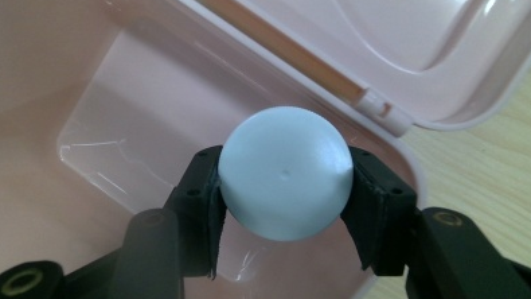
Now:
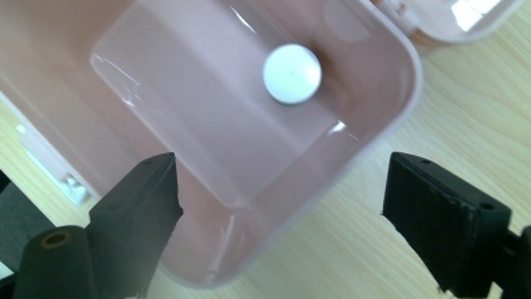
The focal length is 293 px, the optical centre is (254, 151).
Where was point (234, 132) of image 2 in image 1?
hidden
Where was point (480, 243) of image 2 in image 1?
on the gripper
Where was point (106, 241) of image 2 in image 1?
on the gripper
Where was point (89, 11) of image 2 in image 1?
[42, 108]
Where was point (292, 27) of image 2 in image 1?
[267, 80]
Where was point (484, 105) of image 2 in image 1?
[498, 128]
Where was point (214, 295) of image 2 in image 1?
out of view
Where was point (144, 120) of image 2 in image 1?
[127, 205]
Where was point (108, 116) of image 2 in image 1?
[83, 222]
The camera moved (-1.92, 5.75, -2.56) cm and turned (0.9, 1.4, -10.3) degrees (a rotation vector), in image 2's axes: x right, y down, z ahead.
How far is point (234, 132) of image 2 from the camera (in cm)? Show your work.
Match in image 1: hidden, so can't triangulate
Depth by eye ≈ 26.3 cm
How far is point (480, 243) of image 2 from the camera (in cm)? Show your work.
Match in image 1: it moves with the camera, so can't triangulate
Depth by eye ≈ 6.5 cm
